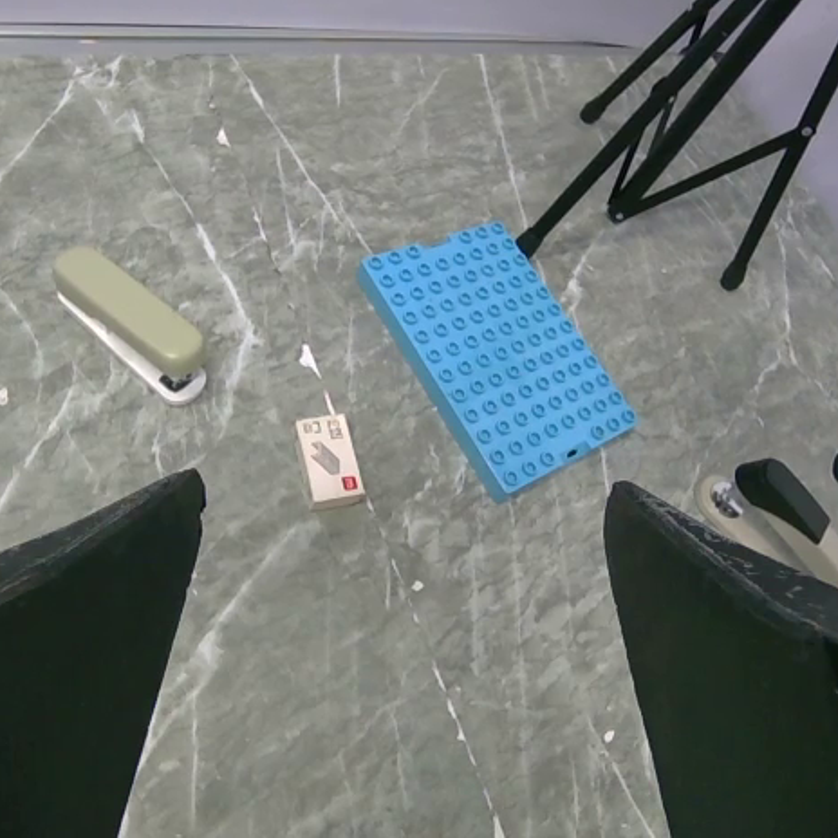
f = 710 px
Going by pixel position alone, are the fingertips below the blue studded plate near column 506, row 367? yes
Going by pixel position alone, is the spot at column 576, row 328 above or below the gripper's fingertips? above
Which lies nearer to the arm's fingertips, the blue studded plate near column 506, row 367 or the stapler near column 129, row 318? stapler
